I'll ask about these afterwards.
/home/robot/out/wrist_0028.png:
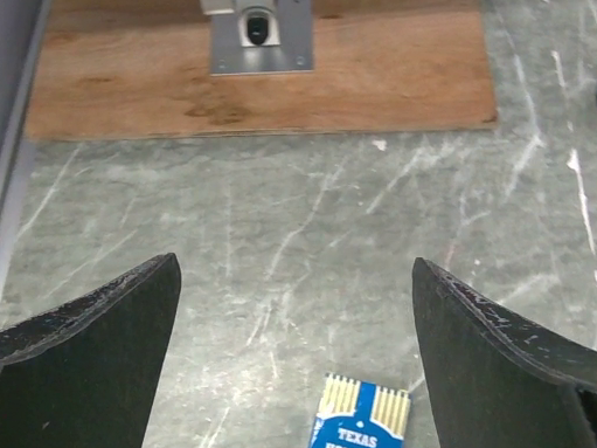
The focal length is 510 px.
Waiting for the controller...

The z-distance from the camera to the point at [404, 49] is 19.1 inches.
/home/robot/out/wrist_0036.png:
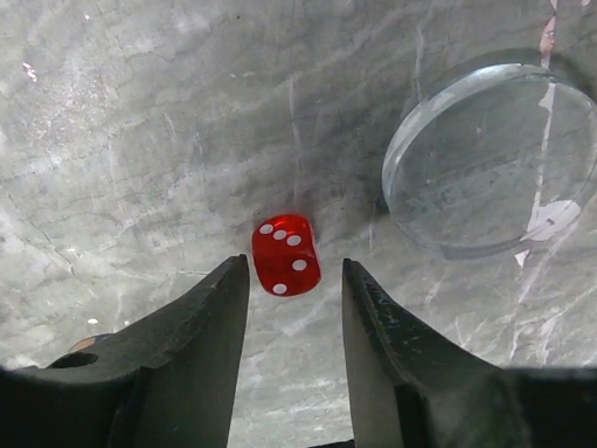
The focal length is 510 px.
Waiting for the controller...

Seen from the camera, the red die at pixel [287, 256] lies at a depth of 5.7 inches.
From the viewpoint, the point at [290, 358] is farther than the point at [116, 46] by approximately 3.3 inches.
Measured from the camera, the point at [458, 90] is 5.1 inches away.
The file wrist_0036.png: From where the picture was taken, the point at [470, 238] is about 6.3 inches away.
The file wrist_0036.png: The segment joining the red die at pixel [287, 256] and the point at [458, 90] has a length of 2.6 inches.
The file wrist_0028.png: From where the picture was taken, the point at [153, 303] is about 5.1 inches away.
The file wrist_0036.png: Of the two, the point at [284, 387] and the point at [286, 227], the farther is the point at [284, 387].
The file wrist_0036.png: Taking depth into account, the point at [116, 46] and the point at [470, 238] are 4.6 inches apart.
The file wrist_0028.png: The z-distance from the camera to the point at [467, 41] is 19.1 inches.
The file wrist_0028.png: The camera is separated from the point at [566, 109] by 18.4 inches.
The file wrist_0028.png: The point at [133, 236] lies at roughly 17.6 inches from the camera.
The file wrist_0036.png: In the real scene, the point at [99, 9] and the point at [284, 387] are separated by 6.3 inches, point to point.
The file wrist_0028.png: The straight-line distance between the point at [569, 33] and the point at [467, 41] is 4.4 inches.
